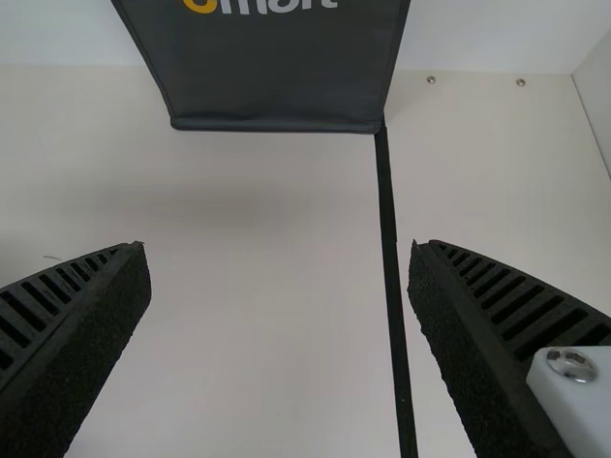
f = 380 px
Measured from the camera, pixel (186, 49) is forty-two centimetres away.
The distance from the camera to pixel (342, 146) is fifty-three centimetres.
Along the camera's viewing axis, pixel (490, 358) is seven centimetres out.
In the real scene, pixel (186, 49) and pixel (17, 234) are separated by thirty-one centimetres, point to point.
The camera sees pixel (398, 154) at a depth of fifty-two centimetres.
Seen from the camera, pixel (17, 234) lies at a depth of forty-seven centimetres.
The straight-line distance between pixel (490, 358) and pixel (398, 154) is forty-eight centimetres.
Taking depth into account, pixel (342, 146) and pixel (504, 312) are forty-seven centimetres apart.
